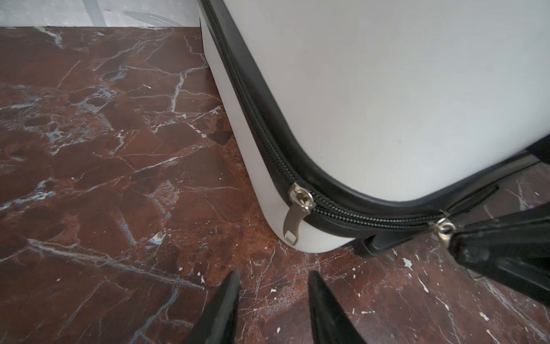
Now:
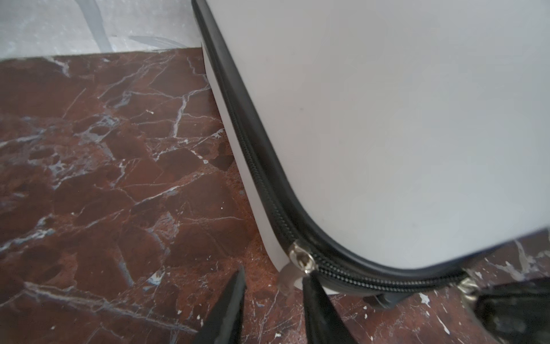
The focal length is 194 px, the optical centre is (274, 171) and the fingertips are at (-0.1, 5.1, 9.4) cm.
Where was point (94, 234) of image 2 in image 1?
[95, 198]
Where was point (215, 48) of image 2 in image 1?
[216, 14]
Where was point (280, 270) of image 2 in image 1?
[278, 227]
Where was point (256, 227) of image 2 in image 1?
[254, 195]
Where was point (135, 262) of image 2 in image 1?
[136, 224]
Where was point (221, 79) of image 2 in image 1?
[223, 45]
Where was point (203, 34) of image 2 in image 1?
[204, 4]
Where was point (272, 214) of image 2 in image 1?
[273, 162]
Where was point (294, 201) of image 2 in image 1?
[294, 144]
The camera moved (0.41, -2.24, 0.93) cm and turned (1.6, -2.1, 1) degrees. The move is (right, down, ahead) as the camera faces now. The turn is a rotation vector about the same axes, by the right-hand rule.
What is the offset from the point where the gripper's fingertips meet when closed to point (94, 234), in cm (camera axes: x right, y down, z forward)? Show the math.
In image 1: (95, 198)
Lens distortion: small
Corrected for the turn = (95, 198) rotated by (-1.6, 2.1, -1) degrees = (108, 206)
Shift in y = 206 - 234 = -28 px
Pixels from centre = 206 - 171 = 35 px
Depth = (focal length * move down - pixels from centre * move ahead) / shift = (194 * (-2.24) - 35 * 0.93) / (-28) = (-434.56 - 32.55) / (-28) = -467.11 / (-28) = 16.7 cm
Right of the camera: about -15.6 cm
Down from the camera: about 5.2 cm
From the fingertips = (right, down, depth) - fingertips = (-15.6, 5.2, 16.7) - (-0.1, 5.1, 9.4) = (-15.5, 0.1, 7.3) cm
Between the fingers? no
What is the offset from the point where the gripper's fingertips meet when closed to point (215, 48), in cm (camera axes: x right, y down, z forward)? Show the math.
In image 1: (216, 14)
Lens distortion: small, but non-square pixels can throw off triangulation
Depth: about 13.3 cm
Right of the camera: about -4.0 cm
Down from the camera: about -7.9 cm
From the fingertips = (right, down, depth) - fingertips = (-4.0, -7.9, 13.3) - (-0.1, 5.1, 9.4) = (-3.9, -13.0, 3.9) cm
Between the fingers? no
